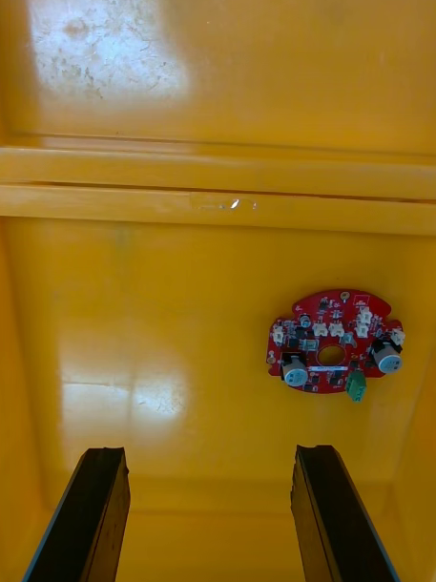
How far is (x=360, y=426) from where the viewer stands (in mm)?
302

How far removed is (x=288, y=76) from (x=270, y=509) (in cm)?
34.1

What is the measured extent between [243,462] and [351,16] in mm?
319

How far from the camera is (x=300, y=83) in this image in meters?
0.211

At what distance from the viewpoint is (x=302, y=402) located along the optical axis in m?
0.292

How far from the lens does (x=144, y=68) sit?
20.6 centimetres

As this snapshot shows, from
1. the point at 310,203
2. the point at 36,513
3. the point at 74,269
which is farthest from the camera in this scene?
the point at 36,513

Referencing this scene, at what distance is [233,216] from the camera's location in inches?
6.89

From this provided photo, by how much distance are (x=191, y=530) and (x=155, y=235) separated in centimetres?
25.9

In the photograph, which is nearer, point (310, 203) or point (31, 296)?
point (310, 203)

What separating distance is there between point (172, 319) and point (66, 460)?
162mm

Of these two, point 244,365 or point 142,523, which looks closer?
point 244,365

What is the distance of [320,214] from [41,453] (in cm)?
29.1

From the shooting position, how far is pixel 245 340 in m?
0.270

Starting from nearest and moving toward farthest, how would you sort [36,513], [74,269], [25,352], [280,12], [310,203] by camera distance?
[310,203], [280,12], [74,269], [25,352], [36,513]

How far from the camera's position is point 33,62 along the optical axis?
0.204 metres

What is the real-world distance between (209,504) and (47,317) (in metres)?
0.216

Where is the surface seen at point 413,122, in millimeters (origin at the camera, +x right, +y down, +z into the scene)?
(116, -100, 219)

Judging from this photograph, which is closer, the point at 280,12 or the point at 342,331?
the point at 280,12

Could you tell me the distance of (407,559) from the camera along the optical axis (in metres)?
0.308

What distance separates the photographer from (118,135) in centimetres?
21.9

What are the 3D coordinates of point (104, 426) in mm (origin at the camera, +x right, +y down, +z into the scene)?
(-91, 108, 299)

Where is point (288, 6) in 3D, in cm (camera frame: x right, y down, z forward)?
(3.8, -15.3, 19.6)
